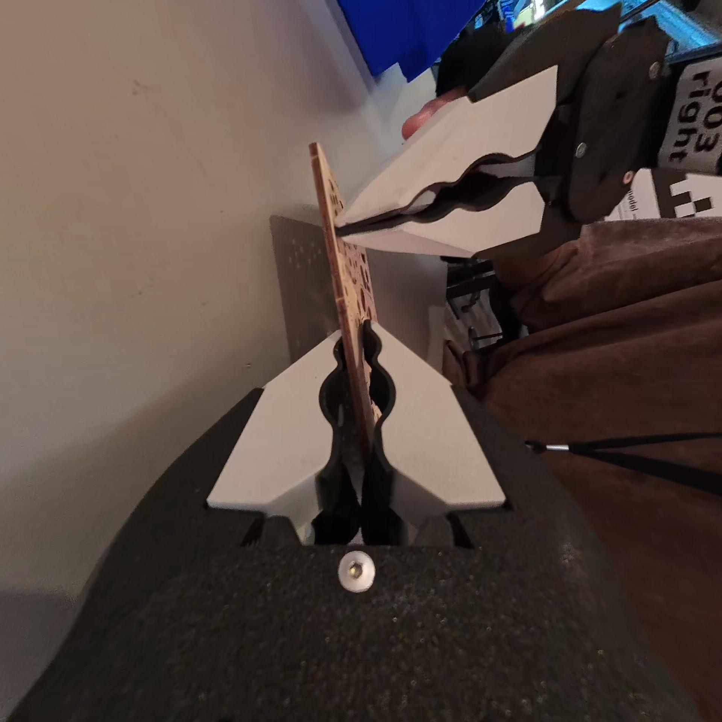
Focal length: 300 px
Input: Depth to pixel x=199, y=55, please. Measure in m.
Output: 0.127
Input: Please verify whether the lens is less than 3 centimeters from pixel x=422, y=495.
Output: No.
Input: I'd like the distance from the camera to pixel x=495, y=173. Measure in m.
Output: 0.158
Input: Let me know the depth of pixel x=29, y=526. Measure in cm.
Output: 6.8
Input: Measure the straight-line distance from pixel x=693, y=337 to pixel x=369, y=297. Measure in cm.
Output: 30.8
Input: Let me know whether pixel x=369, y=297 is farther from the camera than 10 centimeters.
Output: Yes.
